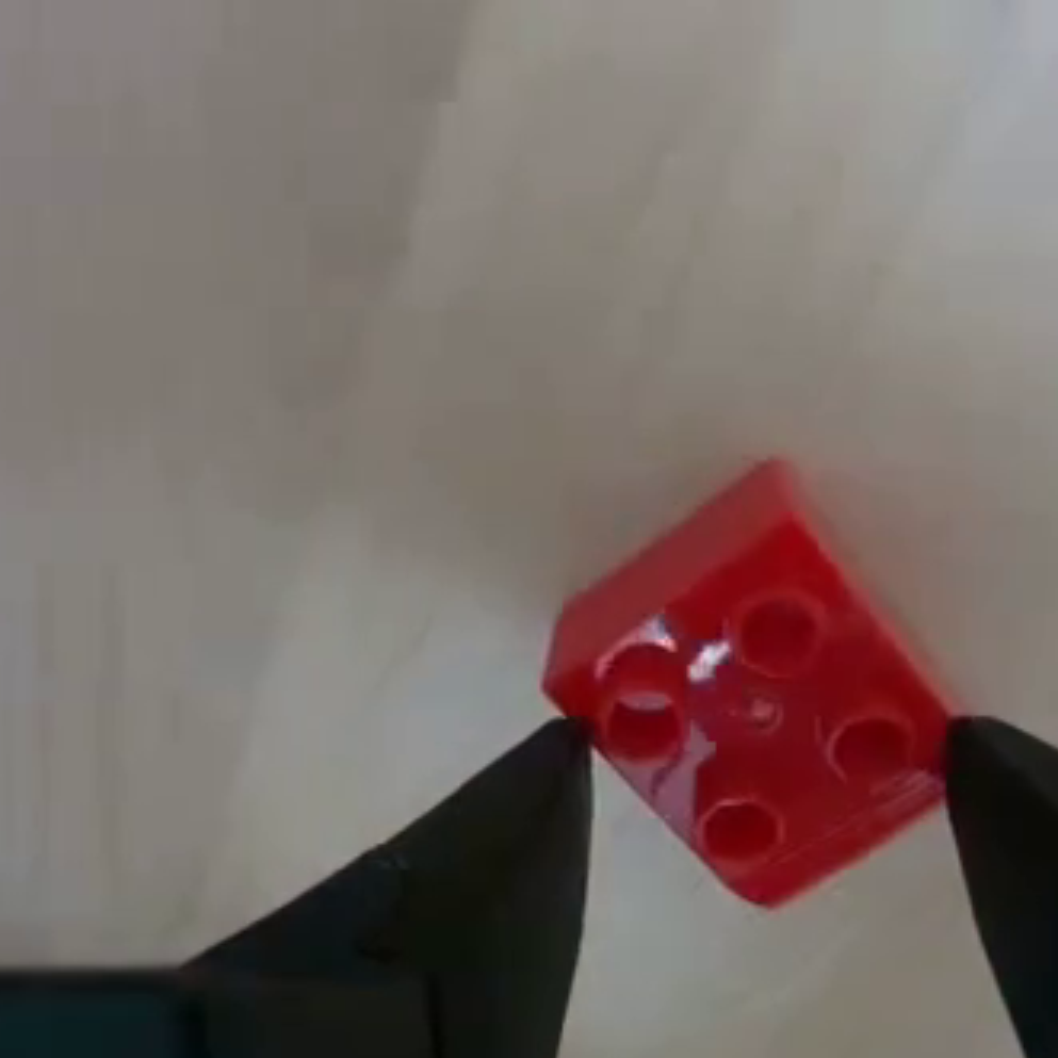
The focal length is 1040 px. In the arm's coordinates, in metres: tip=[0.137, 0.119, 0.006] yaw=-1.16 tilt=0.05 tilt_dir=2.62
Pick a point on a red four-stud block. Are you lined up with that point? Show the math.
Red four-stud block: at (752, 727)
Spot straight below the gripper: (770, 759)
Offset right in the image ≈ -0.002 m
Offset up in the image ≈ 0.007 m
Image right, in the arm's axes = (cos(yaw), sin(yaw)) = (cos(-1.16), sin(-1.16)) = (0.399, -0.917)
Image up, in the arm's axes = (-sin(yaw), cos(yaw)) = (0.917, 0.399)
Move = offset right × image right + offset up × image up = -0.002 × (0.399, -0.917) + 0.007 × (0.917, 0.399) = (0.006, 0.005) m
Target = tip + move = (0.137, 0.119) + (0.006, 0.005) = (0.143, 0.124) m
Length of the move = √(0.006² + 0.005²) = 0.008 m
Lined up (within 0.02 m)? 0.008 < 0.02, so yes
